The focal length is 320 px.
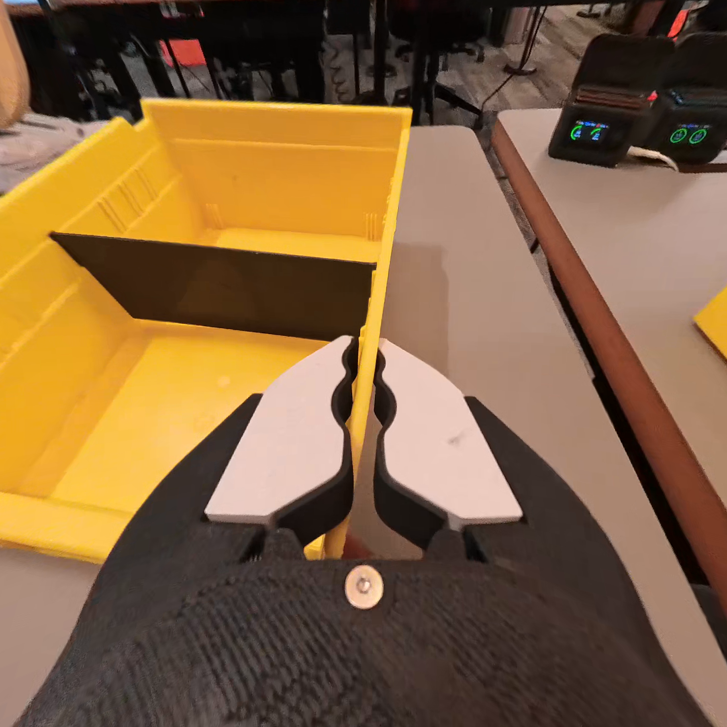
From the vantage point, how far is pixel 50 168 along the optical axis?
0.196 metres

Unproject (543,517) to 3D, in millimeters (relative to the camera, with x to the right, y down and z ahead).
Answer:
(36, 30, 64)

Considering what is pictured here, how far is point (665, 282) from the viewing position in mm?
250

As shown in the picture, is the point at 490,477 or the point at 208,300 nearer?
the point at 490,477

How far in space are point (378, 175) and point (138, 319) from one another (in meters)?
0.225

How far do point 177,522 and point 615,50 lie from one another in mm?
511

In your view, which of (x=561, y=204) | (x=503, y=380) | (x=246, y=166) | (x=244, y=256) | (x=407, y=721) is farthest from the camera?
(x=561, y=204)

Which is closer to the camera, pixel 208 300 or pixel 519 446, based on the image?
pixel 519 446

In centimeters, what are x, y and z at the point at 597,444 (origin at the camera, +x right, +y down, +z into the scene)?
(14.3, 4.9, 19.7)

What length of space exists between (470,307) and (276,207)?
0.655ft

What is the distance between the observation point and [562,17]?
11.141 ft

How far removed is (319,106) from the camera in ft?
0.785

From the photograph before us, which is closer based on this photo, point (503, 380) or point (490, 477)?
point (490, 477)

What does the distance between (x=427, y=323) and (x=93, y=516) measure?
0.221 m

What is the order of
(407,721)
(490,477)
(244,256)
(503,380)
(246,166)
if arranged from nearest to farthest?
(407,721) → (490,477) → (244,256) → (503,380) → (246,166)

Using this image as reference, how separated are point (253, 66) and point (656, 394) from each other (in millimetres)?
1964

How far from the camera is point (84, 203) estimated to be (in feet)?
0.701

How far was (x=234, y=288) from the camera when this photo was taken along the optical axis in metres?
0.210

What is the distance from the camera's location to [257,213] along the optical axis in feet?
1.015

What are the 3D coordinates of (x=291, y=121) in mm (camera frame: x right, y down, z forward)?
(-55, -186, 247)

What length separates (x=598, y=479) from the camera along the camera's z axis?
185mm

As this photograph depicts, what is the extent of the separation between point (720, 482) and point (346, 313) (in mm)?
222

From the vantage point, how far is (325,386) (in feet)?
0.323
